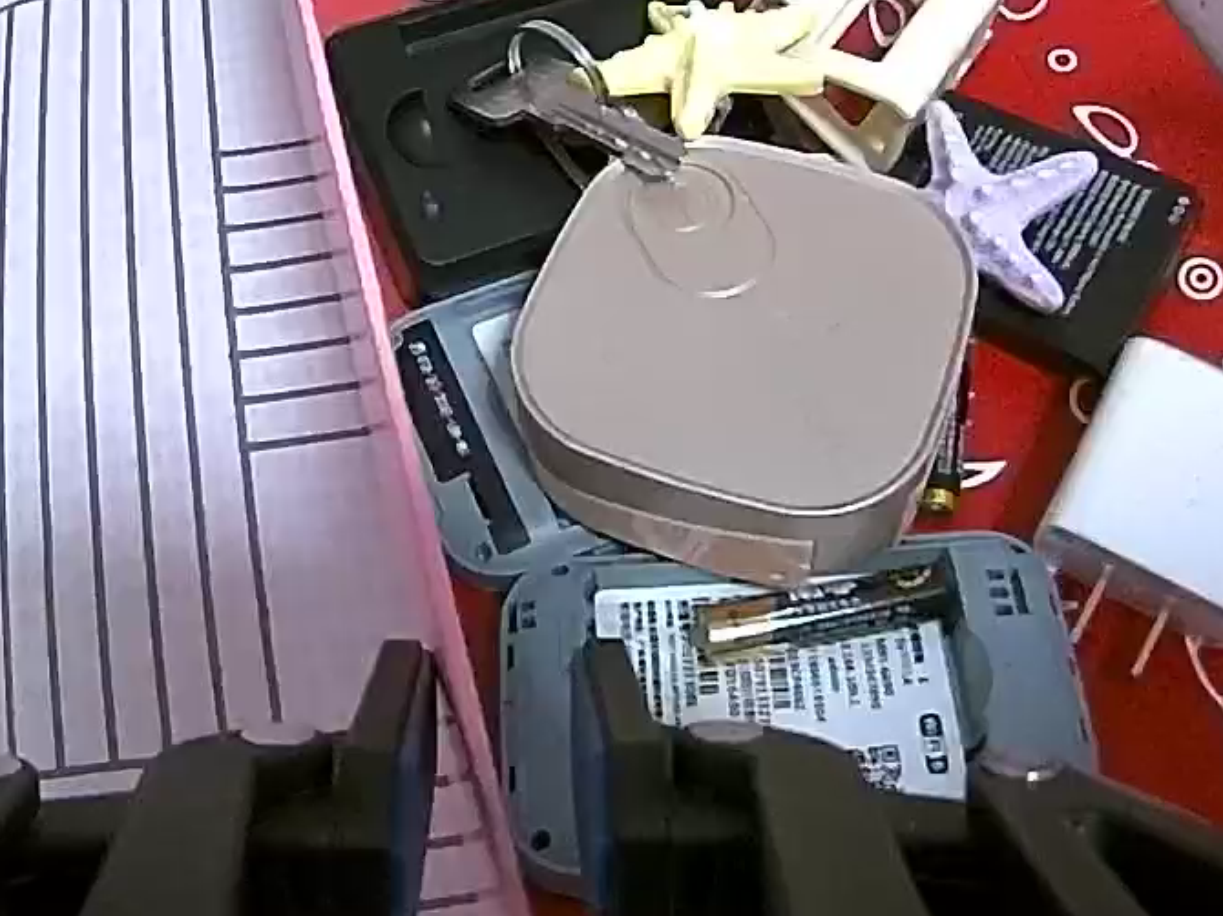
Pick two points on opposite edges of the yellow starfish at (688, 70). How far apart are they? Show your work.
Physical size ≈ 4.5 cm
Edges: (601, 66), (825, 77)
Size in pixels = √((825 − 601)² + (77 − 66)²) = 224 px
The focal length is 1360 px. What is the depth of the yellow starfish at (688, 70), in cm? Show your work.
Distance = focal length × physical size ÷ size in pixels = 1360 × 4.5 ÷ 224 = 27.3 cm
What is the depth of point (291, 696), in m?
0.230
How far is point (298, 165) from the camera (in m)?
0.291
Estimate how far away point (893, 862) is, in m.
0.077
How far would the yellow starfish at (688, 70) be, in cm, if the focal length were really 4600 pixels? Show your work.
Distance = focal length × physical size ÷ size in pixels = 4600 × 4.5 ÷ 224 = 92.4 cm
